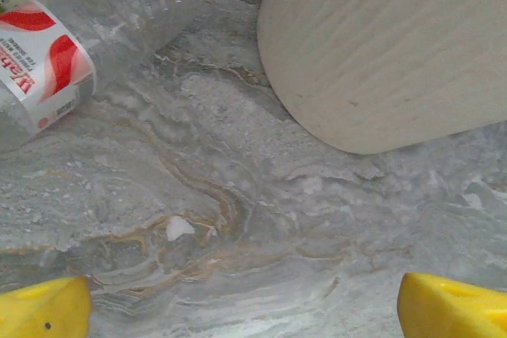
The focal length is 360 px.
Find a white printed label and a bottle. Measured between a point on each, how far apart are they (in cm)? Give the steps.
White printed label: at (24, 45), depth ≈ 20.1 cm
Bottle: at (19, 70), depth ≈ 19.7 cm
Difference across the image ≈ 1.5 cm
Depth difference = 20.1 - 19.7 = 0.4 cm
Distance = √(difference across the image² + depth difference²) = √(1.5² + 0.4²) = 1.6 cm
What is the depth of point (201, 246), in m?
0.278
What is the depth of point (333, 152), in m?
0.357
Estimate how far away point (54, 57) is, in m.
0.207
